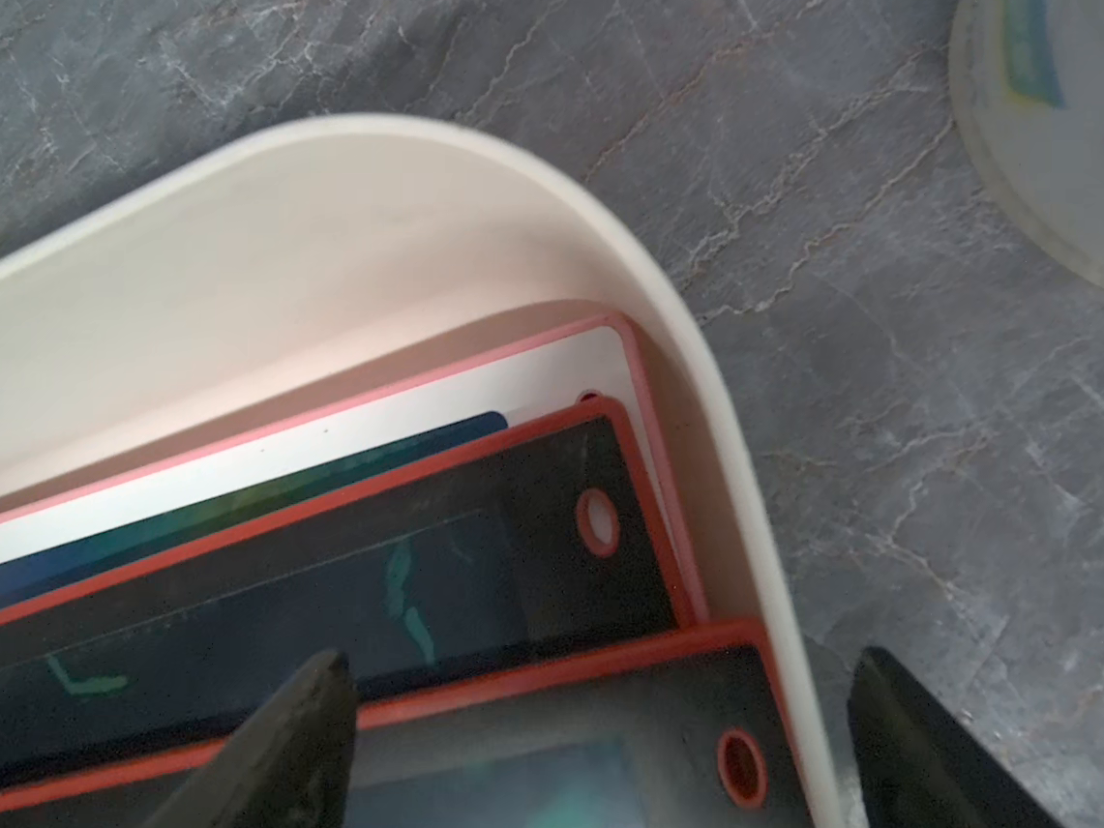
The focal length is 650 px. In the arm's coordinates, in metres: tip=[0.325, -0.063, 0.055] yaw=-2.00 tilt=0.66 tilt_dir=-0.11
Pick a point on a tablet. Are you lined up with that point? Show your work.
Tablet: at (577, 792)
Going straight down, the gripper lands at: (634, 666)
Offset right in the image ≈ -0.010 m
Offset up in the image ≈ -0.021 m
Image right, in the arm's axes = (cos(yaw), sin(yaw)) = (cos(-2.00), sin(-2.00)) = (-0.416, -0.909)
Image up, in the arm's axes = (-sin(yaw), cos(yaw)) = (0.909, -0.416)
Move = offset right × image right + offset up × image up = -0.010 × (-0.416, -0.909) + (-0.021) × (0.909, -0.416) = (-0.015, 0.018) m
Target = tip + move = (0.325, -0.063) + (-0.015, 0.018) = (0.310, -0.045) m
Distance to move = √((-0.015)² + 0.018²) = 0.023 m
Lined up (within 0.02 m)? 0.023 ≥ 0.02, so no
